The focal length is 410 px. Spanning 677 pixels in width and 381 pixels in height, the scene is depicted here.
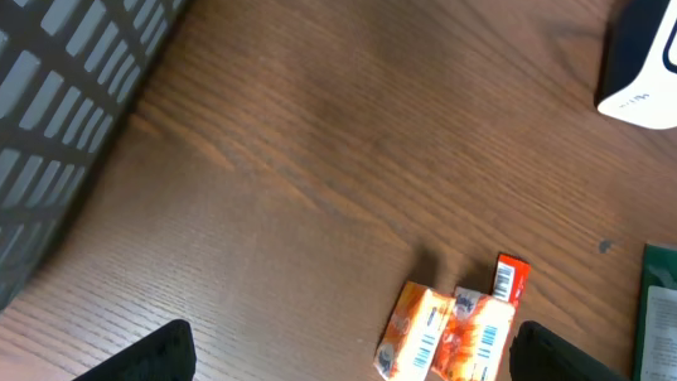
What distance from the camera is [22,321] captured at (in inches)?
11.35

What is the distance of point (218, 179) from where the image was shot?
0.320 m

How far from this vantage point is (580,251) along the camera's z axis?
1.231ft

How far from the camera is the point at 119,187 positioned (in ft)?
1.006

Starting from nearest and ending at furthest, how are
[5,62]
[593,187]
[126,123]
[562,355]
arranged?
[562,355]
[5,62]
[126,123]
[593,187]

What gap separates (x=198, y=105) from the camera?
32.2cm

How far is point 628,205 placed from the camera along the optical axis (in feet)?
1.276

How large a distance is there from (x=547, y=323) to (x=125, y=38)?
0.392 meters

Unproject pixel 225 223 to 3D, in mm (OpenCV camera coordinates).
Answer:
(-87, 26, 318)

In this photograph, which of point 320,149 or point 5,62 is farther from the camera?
point 320,149

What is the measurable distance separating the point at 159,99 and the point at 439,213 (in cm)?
24.4

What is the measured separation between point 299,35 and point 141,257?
214 millimetres

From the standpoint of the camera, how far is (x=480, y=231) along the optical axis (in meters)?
0.358

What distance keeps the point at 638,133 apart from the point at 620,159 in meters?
0.036

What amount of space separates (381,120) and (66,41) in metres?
0.233

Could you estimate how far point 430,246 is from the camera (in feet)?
1.142

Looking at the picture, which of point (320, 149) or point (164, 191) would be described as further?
point (320, 149)

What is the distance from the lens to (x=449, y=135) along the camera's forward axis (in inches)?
14.14

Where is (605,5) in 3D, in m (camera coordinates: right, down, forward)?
(0.267, -0.185, 0.402)

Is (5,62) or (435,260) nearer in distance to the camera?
(5,62)

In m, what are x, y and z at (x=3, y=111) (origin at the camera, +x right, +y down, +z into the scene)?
(-0.121, -0.028, 0.151)

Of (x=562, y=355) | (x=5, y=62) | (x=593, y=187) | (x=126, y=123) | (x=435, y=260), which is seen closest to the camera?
(x=562, y=355)

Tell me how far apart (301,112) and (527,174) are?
0.694 ft
